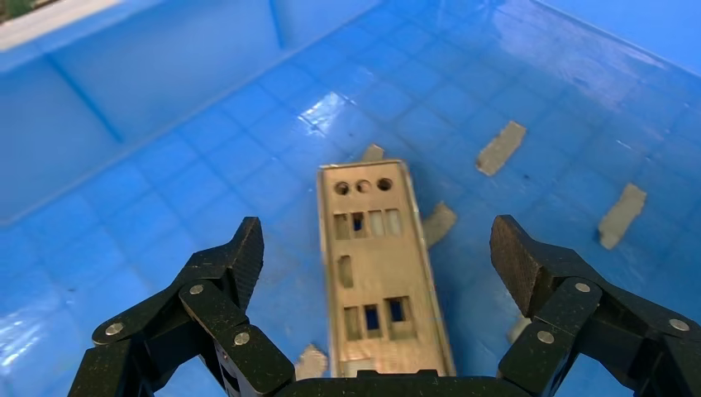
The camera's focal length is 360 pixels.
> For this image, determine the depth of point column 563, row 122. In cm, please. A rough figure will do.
Roughly 22 cm
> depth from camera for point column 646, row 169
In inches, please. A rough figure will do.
Roughly 8 in
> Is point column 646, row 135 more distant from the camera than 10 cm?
Yes
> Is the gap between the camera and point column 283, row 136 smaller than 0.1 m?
No
